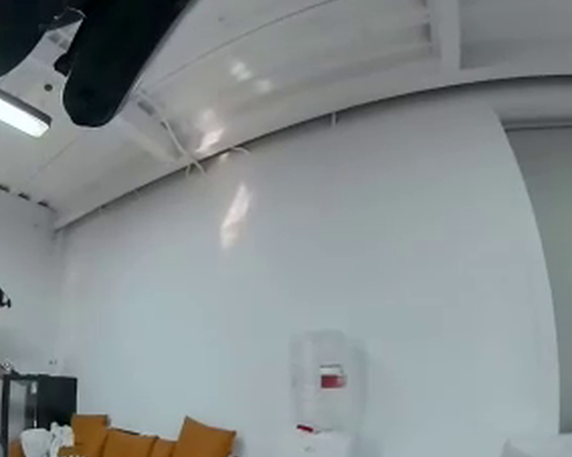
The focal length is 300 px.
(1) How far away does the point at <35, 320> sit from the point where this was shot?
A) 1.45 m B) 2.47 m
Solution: B
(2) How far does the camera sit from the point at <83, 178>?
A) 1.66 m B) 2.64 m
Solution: B
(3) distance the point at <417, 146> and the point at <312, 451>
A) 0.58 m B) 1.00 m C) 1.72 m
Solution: C
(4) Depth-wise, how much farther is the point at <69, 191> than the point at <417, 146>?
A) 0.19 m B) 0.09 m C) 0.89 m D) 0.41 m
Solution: C
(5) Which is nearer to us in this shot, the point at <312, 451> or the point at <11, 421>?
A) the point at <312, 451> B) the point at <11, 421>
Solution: A
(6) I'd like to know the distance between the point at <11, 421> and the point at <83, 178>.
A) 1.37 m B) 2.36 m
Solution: B
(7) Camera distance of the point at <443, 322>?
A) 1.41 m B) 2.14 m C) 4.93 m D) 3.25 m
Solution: A
